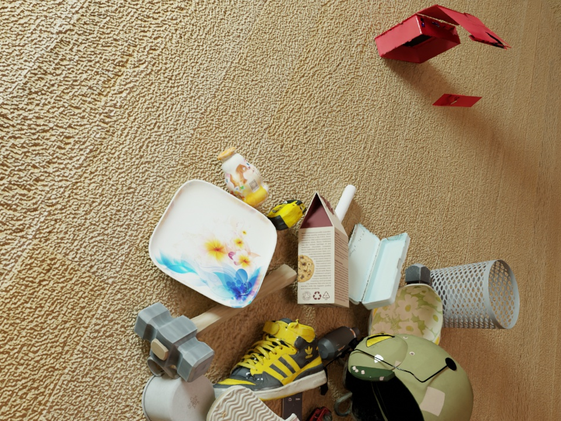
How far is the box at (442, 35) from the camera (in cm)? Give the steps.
Edge pixels: (378, 53), (496, 34)
Physical size parallel to the image plane ≈ 29.0 cm
Size in the image = √((496 − 378)² + (53 − 34)²) = 120 px
Focal length ≈ 540 px
Depth = focal length × physical size ÷ size in the image = 540 × 29.0 ÷ 120 = 130.5 cm
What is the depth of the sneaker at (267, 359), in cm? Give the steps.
Edge pixels: (215, 383), (325, 383)
Physical size parallel to the image plane ≈ 17.9 cm
Size in the image = 325 − 215 = 110 px
Depth = focal length × physical size ÷ size in the image = 540 × 17.9 ÷ 110 = 87.9 cm
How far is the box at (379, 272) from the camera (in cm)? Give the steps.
Edge pixels: (367, 229), (367, 309)
Physical size parallel to the image plane ≈ 16.3 cm
Size in the image = 309 − 229 = 80 px
Depth = focal length × physical size ÷ size in the image = 540 × 16.3 ÷ 80 = 110.0 cm
